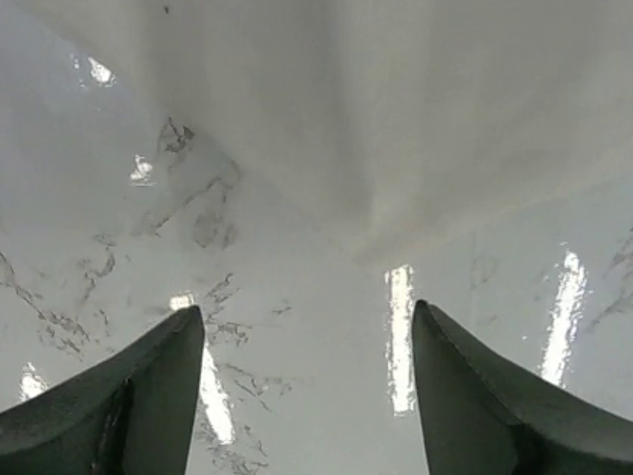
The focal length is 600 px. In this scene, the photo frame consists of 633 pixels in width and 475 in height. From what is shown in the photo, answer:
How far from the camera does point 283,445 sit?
0.236m

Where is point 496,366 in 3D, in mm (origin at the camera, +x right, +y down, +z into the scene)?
(31, 22, 103)

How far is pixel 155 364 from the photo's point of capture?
0.344 feet

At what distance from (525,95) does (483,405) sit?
0.101m

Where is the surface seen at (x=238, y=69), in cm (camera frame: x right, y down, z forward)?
(-1.9, -4.1, 14.7)

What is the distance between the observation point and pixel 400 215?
178 mm

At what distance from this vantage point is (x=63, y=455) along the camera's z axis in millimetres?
67

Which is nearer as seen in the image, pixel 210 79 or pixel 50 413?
pixel 50 413

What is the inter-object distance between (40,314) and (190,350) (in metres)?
0.076

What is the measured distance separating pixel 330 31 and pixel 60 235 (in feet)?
0.307

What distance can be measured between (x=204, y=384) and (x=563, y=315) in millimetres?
130

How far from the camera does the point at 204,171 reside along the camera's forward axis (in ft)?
0.531

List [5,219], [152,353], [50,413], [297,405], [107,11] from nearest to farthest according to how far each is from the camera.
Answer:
[50,413] < [152,353] < [107,11] < [5,219] < [297,405]

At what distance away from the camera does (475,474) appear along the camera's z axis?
0.302ft

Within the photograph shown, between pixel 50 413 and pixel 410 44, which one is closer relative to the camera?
pixel 50 413

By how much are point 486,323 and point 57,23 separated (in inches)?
6.34

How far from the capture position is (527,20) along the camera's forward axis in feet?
0.487

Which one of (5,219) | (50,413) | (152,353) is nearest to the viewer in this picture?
(50,413)

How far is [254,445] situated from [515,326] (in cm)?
11.0

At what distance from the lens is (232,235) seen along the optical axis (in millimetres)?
175

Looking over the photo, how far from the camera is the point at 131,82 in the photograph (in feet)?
0.477

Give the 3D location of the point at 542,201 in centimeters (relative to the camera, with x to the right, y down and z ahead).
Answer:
(6.9, -1.1, 18.2)

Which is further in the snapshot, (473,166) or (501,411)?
(473,166)
